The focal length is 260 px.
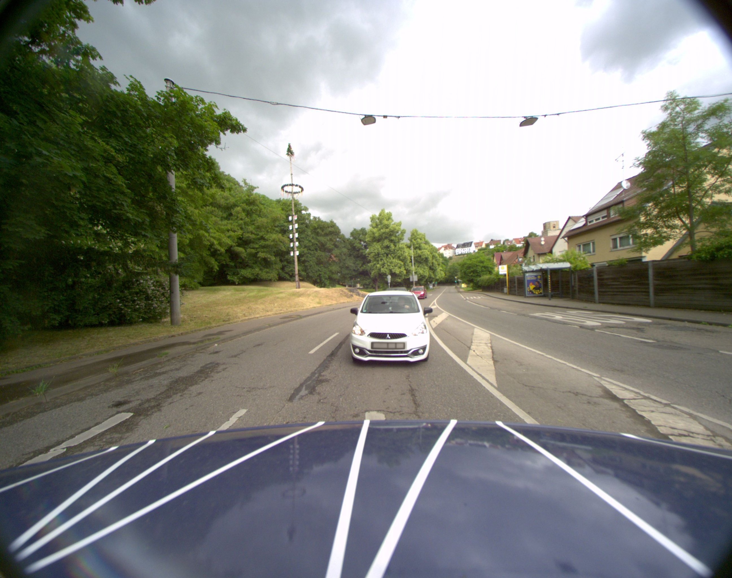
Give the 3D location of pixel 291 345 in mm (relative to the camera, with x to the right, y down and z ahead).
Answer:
(-2325, 1647, 7911)

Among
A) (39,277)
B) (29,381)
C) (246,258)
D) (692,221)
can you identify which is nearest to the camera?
(29,381)

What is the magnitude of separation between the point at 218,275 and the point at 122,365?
46662 millimetres

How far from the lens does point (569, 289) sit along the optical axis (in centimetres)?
1912

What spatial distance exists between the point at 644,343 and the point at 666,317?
4396mm

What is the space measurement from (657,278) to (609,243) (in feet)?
59.9

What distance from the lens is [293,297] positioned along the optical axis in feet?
79.8

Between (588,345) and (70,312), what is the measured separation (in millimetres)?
14368

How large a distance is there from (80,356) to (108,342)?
1.57 metres

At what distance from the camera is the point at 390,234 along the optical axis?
4367cm

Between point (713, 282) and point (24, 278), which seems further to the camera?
point (713, 282)

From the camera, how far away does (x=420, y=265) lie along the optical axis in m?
59.3

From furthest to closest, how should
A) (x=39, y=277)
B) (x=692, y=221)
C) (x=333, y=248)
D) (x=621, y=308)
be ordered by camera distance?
(x=333, y=248)
(x=621, y=308)
(x=692, y=221)
(x=39, y=277)

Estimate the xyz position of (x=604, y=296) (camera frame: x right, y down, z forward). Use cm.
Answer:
(1288, 25, 1398)

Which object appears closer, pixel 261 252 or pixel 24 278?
pixel 24 278

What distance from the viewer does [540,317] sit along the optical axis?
40.2ft

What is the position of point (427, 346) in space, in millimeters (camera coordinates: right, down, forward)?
(1144, 1054, 4930)

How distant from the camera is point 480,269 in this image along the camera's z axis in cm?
4725

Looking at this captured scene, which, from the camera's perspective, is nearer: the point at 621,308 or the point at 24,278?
the point at 24,278

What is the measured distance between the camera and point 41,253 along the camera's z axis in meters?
6.14

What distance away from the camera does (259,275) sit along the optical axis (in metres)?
42.7

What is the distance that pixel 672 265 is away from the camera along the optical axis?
34.4 ft

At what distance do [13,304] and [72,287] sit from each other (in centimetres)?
176
